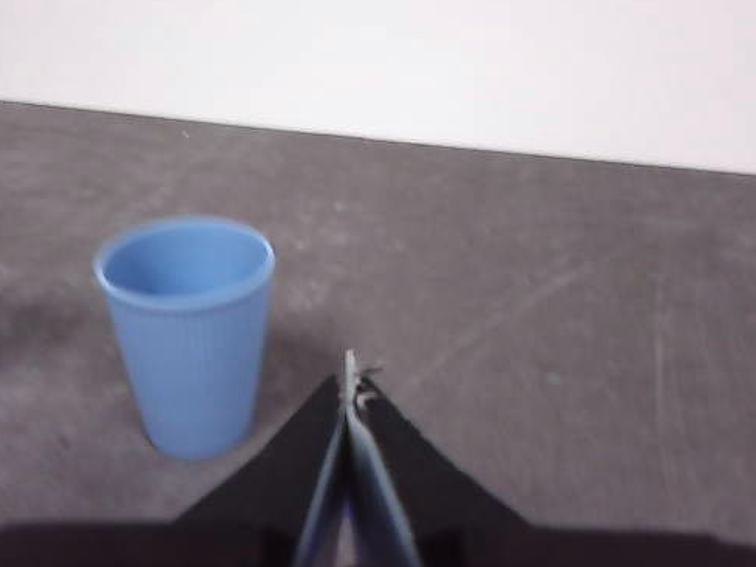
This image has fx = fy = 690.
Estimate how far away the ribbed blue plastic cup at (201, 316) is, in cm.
36.6
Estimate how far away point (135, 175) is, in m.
0.671
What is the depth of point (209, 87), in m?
0.801
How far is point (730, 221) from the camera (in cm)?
63.1
